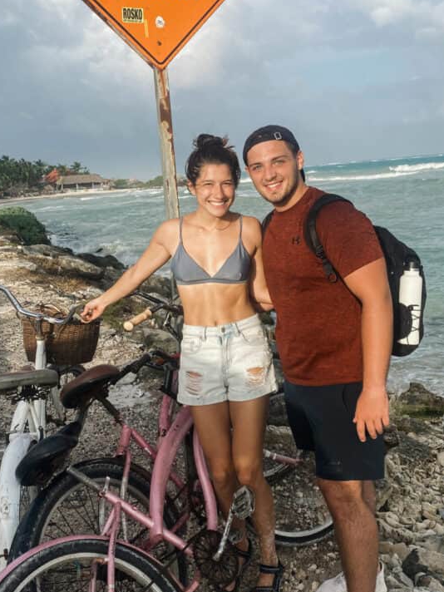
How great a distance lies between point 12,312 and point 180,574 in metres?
7.19

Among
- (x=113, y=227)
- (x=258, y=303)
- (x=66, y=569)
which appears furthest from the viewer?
(x=113, y=227)

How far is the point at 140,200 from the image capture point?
182 feet

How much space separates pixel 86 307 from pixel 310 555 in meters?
1.86

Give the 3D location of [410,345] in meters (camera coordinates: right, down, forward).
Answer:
(0.76, 0.20, 2.26)

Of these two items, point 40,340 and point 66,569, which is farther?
point 40,340

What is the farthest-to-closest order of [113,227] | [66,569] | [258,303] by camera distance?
[113,227] > [258,303] > [66,569]

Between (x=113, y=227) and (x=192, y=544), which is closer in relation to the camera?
(x=192, y=544)

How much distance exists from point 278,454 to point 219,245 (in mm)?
1677

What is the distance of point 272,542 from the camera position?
9.47 feet

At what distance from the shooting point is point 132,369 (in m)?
2.57

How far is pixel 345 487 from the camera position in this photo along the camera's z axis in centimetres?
239

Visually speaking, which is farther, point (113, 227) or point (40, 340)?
point (113, 227)

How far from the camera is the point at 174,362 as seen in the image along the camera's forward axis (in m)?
2.75

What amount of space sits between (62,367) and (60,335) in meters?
0.17

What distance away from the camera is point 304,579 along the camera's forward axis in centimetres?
304

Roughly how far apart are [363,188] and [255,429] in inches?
1806

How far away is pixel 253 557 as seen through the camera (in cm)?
324

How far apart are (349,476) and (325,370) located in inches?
17.6

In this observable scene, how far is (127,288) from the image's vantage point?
2829 millimetres

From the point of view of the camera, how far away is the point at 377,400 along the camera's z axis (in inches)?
86.0

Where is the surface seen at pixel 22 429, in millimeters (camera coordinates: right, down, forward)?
(-1007, 672, 2954)

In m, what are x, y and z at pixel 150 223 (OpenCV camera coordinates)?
(-3.87, -4.00, 31.10)
